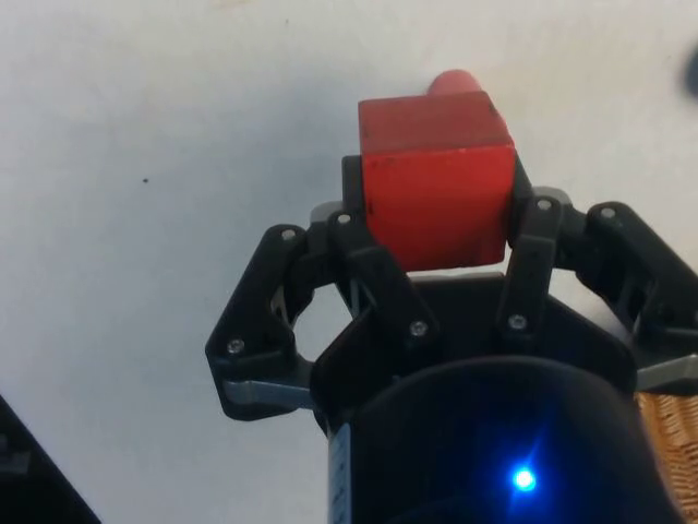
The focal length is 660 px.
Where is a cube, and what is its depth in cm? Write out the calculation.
Location: (436, 178)
Endpoints: (363, 179), (514, 170)
Size in pixels = √((514 - 363)² + (179 - 170)²) = 151 px
Actual size ≈ 4.2 cm
Depth = focal length × actual size / size in pixels = 660 × 4.2 / 151 = 18.4 cm
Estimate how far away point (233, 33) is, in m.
0.350
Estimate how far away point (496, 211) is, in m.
0.194
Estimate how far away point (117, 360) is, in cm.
46.8
